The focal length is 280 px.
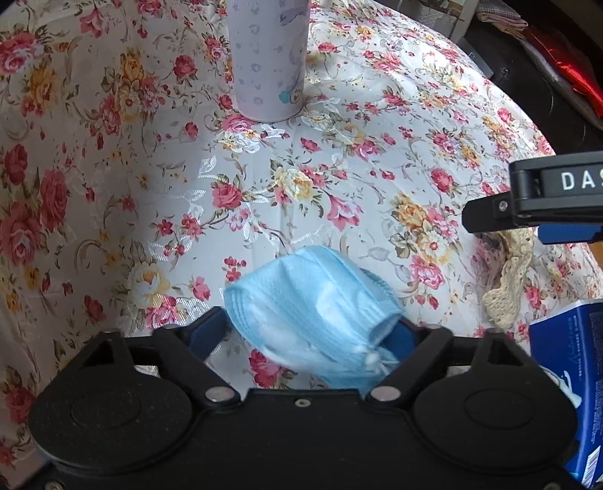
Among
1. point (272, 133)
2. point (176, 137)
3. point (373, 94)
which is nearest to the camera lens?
point (176, 137)

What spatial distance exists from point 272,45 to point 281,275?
158mm

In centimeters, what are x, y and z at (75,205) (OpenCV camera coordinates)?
(-12.5, -2.2, 11.5)

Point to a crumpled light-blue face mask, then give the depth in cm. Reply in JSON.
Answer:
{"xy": [309, 302], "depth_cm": 11.8}

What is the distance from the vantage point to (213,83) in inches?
8.41

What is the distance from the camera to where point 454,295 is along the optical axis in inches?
6.62

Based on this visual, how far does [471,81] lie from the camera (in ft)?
0.950

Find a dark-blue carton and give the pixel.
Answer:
(569, 358)

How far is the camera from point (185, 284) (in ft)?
0.513

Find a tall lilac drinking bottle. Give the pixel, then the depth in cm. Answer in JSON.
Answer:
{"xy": [268, 64], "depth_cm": 17.5}

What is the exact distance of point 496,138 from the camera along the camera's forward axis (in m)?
0.256

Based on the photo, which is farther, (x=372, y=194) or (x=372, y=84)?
(x=372, y=84)

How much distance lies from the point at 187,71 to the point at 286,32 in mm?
93

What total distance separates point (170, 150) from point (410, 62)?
1.039ft

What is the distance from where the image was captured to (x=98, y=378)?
5.6 cm

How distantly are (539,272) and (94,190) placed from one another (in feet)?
1.110

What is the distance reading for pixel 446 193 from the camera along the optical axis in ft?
0.674

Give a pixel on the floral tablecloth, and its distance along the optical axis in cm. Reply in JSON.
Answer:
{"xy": [151, 189], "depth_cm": 17.0}

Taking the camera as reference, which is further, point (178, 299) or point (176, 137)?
point (176, 137)

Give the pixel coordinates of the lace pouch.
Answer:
(509, 287)

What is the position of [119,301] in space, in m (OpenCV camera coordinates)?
(-0.113, 0.034, 0.143)

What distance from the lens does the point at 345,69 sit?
256 millimetres
